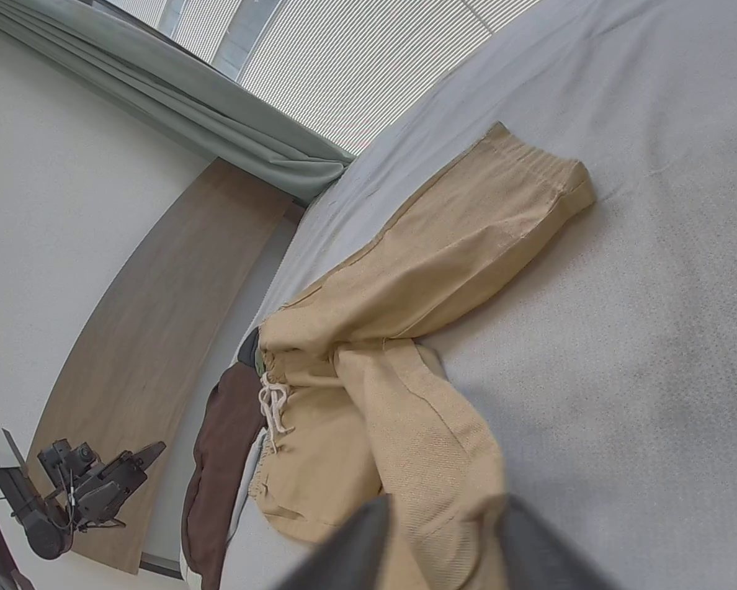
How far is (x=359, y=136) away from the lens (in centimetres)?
128.8

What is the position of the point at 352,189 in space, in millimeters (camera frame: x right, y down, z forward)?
(-51, -294, 895)

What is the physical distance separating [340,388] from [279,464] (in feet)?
0.473

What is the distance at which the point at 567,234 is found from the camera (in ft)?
0.553

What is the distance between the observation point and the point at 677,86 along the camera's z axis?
0.142 meters

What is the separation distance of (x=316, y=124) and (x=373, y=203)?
35.44 inches

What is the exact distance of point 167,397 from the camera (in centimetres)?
89.5

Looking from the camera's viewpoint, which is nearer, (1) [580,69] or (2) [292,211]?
(1) [580,69]

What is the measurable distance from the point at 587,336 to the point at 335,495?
19.7 centimetres

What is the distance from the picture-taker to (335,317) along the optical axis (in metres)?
0.274

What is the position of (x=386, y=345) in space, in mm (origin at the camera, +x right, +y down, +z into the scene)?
(13, 39, 246)

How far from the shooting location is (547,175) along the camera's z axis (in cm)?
20.3

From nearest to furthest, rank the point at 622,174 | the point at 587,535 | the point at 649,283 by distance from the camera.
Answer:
1. the point at 587,535
2. the point at 649,283
3. the point at 622,174

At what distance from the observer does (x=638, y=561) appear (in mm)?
62

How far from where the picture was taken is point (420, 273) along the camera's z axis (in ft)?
0.737

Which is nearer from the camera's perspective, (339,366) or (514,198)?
(514,198)

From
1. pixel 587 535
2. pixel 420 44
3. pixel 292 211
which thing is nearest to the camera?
pixel 587 535

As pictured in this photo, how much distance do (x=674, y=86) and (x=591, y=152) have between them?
0.292 feet

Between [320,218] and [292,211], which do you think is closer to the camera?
[320,218]

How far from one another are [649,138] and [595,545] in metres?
0.231

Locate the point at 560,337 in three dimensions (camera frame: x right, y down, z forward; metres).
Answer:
(0.096, 0.020, 0.141)

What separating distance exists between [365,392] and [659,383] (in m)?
0.148

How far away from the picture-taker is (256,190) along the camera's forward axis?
1403 mm
